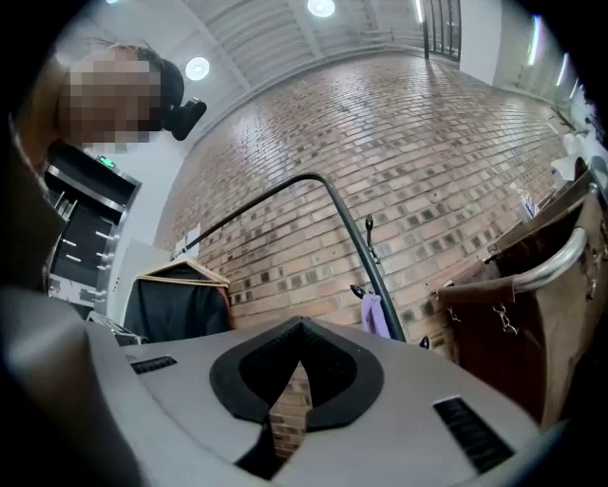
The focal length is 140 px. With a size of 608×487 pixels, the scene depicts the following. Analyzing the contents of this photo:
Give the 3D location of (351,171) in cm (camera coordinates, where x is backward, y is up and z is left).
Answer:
(-67.1, 36.7, -24.8)

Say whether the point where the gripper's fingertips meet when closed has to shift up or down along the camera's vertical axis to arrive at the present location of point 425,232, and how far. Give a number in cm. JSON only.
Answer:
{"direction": "up", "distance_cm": 9.5}

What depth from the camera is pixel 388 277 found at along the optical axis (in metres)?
0.465

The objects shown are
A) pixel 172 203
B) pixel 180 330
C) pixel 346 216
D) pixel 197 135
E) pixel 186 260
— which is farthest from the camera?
pixel 197 135

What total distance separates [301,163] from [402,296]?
86.8 cm

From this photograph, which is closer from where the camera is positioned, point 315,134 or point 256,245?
point 256,245

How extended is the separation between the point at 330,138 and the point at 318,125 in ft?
0.831

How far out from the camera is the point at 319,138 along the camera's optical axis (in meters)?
0.859

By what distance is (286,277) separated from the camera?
0.614 meters

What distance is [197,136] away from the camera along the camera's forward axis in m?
2.645

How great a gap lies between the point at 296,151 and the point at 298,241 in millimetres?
664

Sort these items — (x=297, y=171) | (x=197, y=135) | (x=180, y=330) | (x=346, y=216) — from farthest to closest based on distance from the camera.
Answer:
(x=197, y=135), (x=297, y=171), (x=180, y=330), (x=346, y=216)

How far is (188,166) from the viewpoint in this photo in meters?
2.006

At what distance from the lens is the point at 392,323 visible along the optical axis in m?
0.232

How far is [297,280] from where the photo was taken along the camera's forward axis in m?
0.590

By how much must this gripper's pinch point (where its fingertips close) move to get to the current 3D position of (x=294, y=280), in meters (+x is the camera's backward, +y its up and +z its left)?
(-0.490, -0.103, 0.033)

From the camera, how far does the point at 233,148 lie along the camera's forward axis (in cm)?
136.5

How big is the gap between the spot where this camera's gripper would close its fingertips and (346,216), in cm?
29.4

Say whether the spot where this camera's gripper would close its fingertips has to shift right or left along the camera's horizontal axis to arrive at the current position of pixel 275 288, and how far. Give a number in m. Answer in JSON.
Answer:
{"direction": "left", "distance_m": 0.120}

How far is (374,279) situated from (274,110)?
2.143 metres

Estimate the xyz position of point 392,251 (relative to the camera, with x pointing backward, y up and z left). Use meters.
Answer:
(-0.487, -0.031, -0.334)

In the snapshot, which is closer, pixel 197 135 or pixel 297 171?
pixel 297 171

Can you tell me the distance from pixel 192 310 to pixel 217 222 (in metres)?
0.647

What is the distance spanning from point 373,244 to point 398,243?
0.096 metres

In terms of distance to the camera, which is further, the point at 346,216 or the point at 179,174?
the point at 179,174

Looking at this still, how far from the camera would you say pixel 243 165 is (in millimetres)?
1095

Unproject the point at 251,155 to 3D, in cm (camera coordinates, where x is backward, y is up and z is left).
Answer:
(-111.9, 77.8, 46.2)
